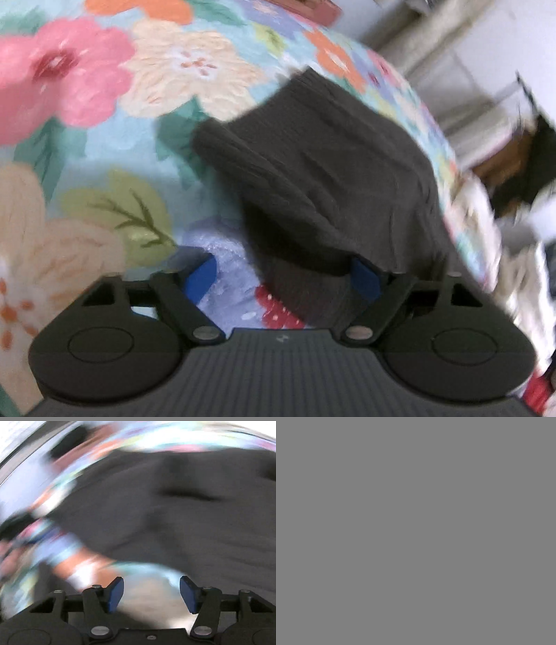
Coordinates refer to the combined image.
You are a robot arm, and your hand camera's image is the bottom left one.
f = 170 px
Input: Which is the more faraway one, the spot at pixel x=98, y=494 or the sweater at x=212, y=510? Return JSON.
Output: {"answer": "spot at pixel x=98, y=494"}
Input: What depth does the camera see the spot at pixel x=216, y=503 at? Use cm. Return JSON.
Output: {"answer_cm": 25.6}
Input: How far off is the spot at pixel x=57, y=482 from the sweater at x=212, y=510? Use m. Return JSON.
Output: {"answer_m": 0.694}
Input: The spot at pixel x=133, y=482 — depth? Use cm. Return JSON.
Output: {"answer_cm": 38.5}
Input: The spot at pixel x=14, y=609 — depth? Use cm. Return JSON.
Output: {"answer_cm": 35.7}
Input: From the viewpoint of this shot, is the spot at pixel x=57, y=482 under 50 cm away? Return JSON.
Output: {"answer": false}
